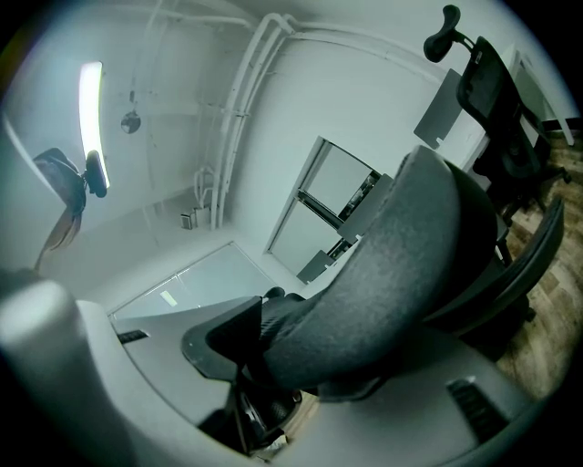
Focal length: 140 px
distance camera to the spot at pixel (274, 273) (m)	2.4
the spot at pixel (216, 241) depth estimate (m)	2.4
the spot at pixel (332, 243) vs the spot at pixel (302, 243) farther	spot at pixel (302, 243)
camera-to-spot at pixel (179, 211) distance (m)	2.4
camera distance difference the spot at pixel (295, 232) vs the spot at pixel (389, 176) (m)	1.1
